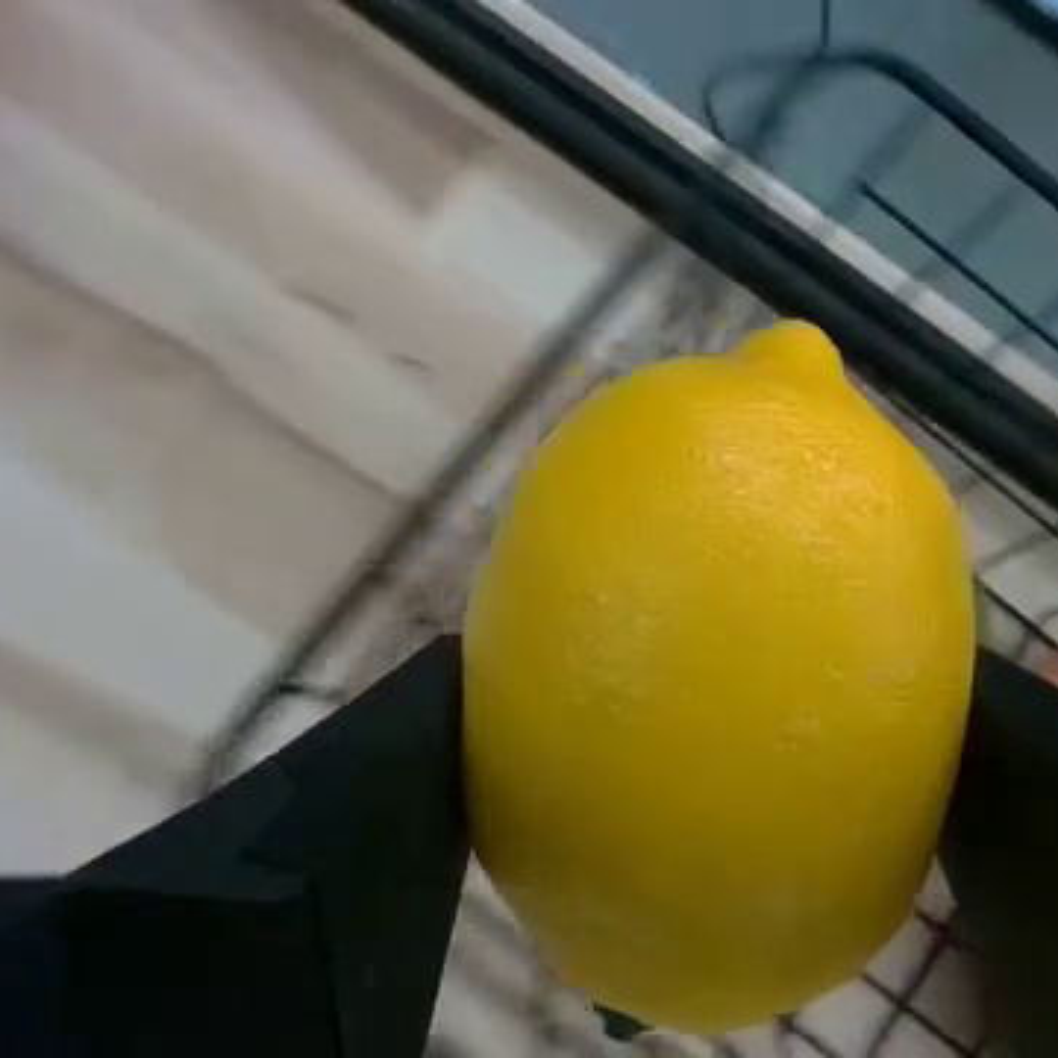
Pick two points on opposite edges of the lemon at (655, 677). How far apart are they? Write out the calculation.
Real span ≈ 4.6 cm
Endpoints: (465, 677), (968, 677)
Span in the image = 968 − 465 = 503 px
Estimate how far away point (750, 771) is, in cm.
7.8
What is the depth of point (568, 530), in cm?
8.5
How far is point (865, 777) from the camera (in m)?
0.080
